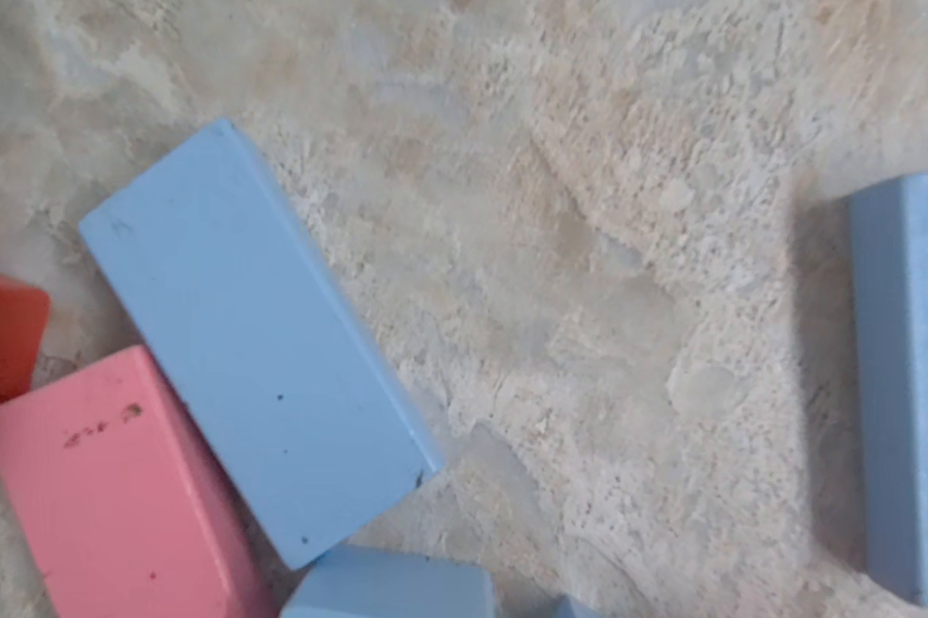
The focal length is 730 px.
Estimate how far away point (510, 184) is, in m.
0.119
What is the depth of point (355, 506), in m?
0.110
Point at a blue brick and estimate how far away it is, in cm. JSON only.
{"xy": [293, 393], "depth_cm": 10.9}
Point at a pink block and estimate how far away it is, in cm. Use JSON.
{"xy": [103, 461], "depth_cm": 11.0}
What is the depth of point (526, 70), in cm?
11.8
